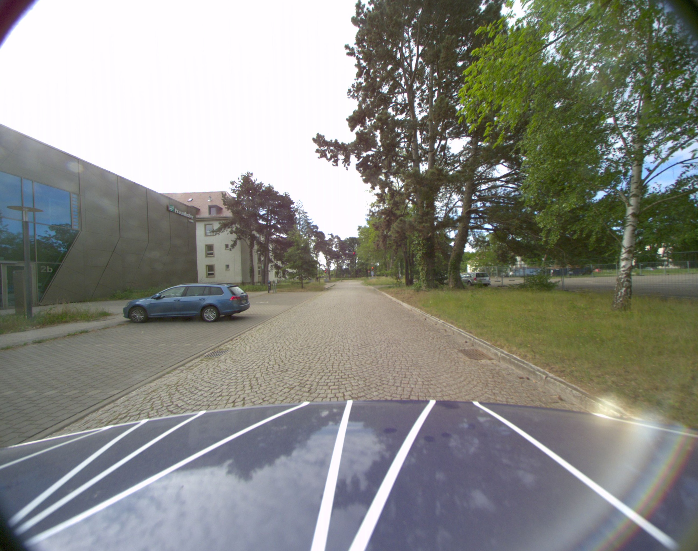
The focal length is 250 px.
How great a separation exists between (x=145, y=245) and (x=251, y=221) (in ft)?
55.2

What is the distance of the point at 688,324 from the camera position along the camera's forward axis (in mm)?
5209

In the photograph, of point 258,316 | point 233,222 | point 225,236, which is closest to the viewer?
point 258,316

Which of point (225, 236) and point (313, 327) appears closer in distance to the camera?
point (313, 327)

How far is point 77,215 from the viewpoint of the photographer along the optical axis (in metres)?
16.5

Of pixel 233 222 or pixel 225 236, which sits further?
pixel 225 236

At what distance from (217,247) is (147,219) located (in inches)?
762

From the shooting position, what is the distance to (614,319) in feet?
19.9

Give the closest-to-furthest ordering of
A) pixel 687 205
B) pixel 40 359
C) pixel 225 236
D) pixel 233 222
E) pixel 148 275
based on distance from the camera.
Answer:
1. pixel 40 359
2. pixel 687 205
3. pixel 148 275
4. pixel 233 222
5. pixel 225 236

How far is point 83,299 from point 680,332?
1074 inches

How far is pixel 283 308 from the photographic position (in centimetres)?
1437

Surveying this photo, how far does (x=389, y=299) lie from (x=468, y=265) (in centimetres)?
4882

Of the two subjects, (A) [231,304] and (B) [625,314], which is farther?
(A) [231,304]

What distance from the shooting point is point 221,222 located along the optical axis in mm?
36954

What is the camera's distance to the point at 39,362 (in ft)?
17.8

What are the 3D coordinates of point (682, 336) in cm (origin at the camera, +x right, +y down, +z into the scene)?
(613, 108, 452)

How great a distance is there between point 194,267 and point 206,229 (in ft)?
51.4

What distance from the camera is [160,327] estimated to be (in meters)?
9.11

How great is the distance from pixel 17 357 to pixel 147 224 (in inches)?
810

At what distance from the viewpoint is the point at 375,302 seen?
49.3 ft

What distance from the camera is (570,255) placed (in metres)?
12.8

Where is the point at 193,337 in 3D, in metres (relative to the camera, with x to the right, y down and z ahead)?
(-4.87, 1.84, 7.62)

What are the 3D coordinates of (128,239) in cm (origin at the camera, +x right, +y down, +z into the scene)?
(-1841, -321, 2032)
